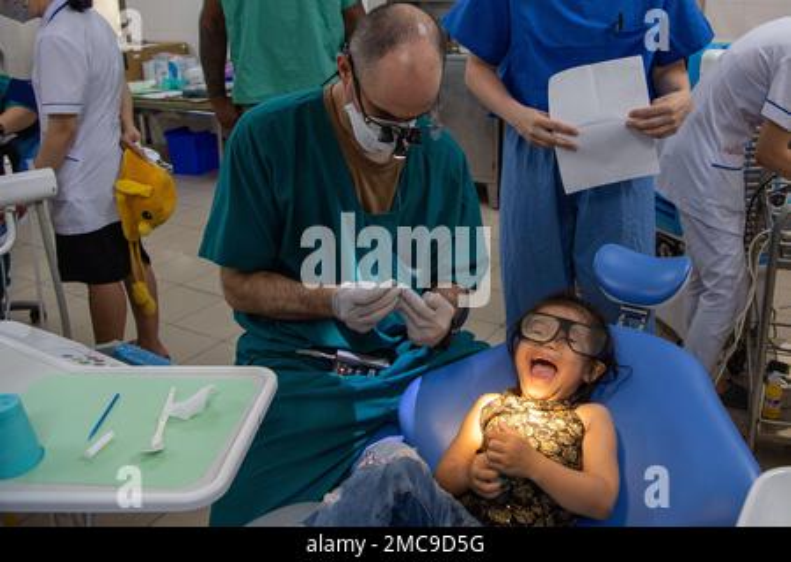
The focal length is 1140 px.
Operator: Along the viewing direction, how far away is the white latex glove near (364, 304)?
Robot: 6.6 feet.
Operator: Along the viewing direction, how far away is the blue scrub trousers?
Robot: 8.0 feet.
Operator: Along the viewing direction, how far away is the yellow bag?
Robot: 9.4 feet.
